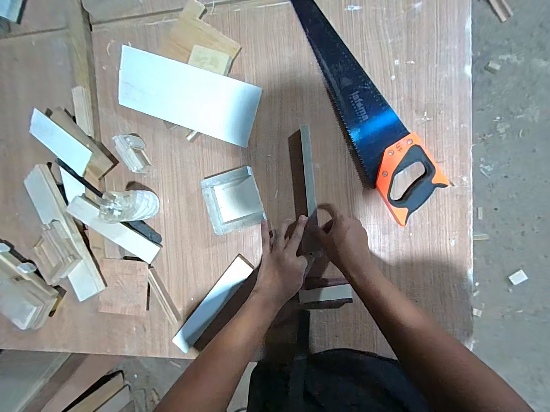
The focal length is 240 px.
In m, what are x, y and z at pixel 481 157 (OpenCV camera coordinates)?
(0.993, -0.234, 1.137)

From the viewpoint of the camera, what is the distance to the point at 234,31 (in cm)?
50.8

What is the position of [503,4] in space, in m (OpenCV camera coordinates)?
(1.083, -0.960, 1.122)

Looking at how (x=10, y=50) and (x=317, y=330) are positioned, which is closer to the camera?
(x=317, y=330)

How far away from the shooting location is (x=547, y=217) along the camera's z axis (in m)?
1.102

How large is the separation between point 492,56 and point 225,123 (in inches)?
54.99

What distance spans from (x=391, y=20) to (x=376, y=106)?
17.3 centimetres

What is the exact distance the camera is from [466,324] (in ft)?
1.543

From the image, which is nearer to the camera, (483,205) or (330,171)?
(330,171)

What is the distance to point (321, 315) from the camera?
51.6cm

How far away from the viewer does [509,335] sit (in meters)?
1.142

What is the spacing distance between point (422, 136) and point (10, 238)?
100.8 centimetres

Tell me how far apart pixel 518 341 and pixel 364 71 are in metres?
1.512

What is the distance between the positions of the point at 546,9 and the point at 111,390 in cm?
296.4

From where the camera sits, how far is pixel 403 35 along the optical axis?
465mm

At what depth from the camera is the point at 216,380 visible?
0.315 metres

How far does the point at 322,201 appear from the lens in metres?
0.499

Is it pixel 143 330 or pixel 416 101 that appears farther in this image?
pixel 143 330

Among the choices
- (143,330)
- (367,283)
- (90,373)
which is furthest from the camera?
(90,373)

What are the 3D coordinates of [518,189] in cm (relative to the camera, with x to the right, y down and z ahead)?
(115.7, -7.8, 112.4)

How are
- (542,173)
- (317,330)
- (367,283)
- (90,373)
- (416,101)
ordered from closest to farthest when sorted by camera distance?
(367,283), (416,101), (317,330), (542,173), (90,373)

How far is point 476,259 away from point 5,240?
179.5cm

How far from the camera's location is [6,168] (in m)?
0.592
